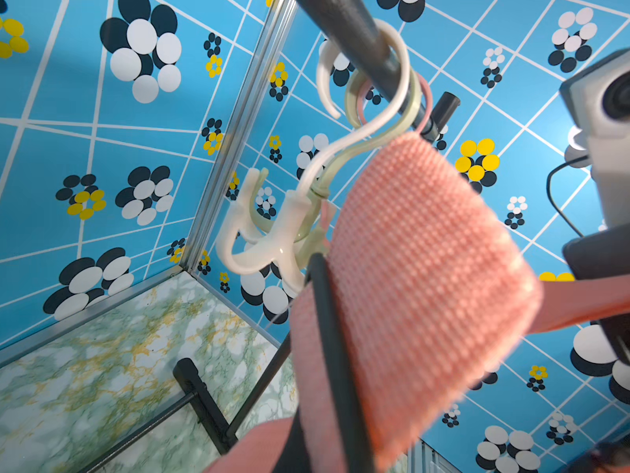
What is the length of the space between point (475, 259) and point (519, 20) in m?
0.589

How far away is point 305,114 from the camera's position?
581mm

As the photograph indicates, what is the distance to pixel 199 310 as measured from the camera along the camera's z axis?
0.669 m

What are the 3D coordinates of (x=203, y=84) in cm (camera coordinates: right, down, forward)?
(-20.9, -26.7, 48.9)

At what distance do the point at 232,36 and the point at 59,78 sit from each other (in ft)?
0.922

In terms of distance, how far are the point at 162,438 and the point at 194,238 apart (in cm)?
42.8

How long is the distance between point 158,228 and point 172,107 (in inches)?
10.64

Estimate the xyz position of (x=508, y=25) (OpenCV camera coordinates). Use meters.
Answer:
(0.328, -0.334, 0.421)

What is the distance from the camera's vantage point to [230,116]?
1.972ft

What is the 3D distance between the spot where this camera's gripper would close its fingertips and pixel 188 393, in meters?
0.522

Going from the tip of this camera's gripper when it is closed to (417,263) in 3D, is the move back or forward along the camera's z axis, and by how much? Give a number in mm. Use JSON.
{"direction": "back", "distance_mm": 46}

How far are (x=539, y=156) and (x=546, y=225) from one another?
0.122m

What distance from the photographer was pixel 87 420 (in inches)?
16.82

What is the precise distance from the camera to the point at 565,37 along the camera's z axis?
39.8 centimetres

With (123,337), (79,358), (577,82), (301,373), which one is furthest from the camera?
(123,337)

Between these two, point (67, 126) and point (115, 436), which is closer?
point (67, 126)

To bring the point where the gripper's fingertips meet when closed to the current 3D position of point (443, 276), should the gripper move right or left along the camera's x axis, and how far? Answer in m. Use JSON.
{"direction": "right", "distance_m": 0.021}

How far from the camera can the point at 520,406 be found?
0.594 meters

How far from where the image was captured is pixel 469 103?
0.472 m

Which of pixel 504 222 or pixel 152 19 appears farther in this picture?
pixel 504 222

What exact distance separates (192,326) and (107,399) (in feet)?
0.621

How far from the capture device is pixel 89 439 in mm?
414

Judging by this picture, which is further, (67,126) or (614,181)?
(67,126)

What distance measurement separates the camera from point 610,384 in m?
0.519

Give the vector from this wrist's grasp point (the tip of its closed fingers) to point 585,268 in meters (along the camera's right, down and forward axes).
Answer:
(0.155, -0.028, 0.053)

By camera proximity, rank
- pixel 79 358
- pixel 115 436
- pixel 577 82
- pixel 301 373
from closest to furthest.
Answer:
pixel 301 373
pixel 577 82
pixel 115 436
pixel 79 358

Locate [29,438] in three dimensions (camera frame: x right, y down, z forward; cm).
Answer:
(-39.0, 25.7, 38.7)
